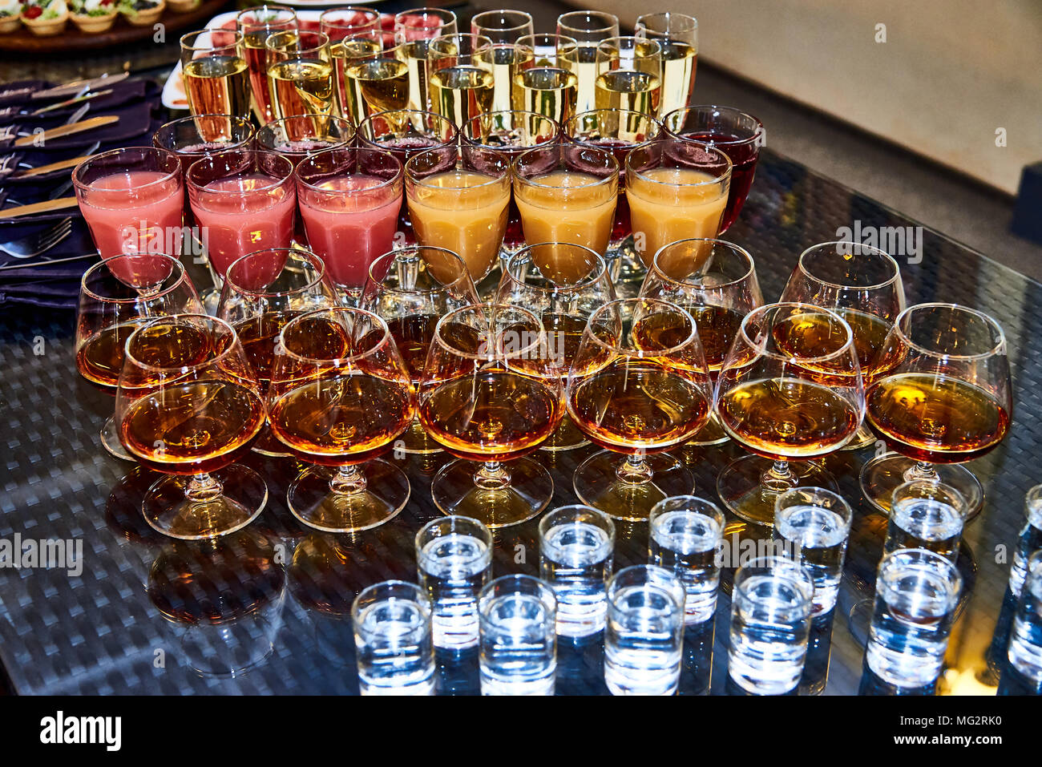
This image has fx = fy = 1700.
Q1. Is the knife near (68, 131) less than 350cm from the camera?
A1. yes

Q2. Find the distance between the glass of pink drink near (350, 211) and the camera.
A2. 115.5cm, roughly.

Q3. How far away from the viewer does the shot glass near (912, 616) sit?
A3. It's 90.8cm away.

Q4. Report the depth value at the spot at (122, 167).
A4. Its depth is about 122.1cm.

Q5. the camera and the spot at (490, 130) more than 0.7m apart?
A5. yes

